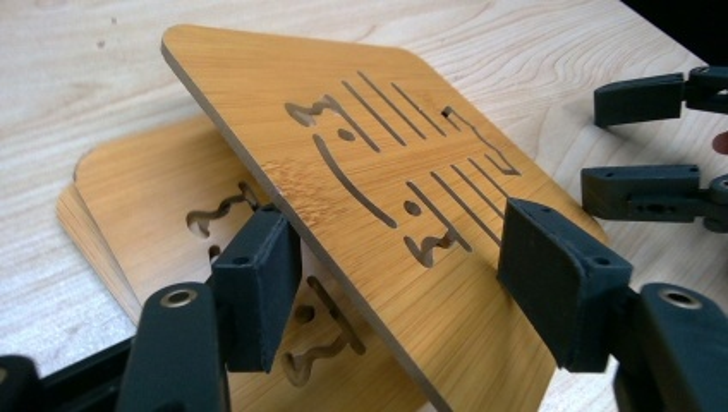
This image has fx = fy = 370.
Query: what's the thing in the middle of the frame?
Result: It's a thin wooden board, likely a coaster, with a cat face cut into it.
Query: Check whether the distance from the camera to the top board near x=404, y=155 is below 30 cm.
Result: Yep.
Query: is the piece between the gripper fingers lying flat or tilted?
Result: Tilted
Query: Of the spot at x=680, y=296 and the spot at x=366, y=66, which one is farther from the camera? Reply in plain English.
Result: Probably the spot at x=366, y=66.
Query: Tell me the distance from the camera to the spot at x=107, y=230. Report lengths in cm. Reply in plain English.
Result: That's 11.0 cm.
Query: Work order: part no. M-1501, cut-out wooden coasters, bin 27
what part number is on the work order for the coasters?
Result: The part number is M-1501.
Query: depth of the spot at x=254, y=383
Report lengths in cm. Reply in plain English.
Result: Estimated at 10.0 cm.
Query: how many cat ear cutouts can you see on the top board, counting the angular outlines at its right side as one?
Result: Just one
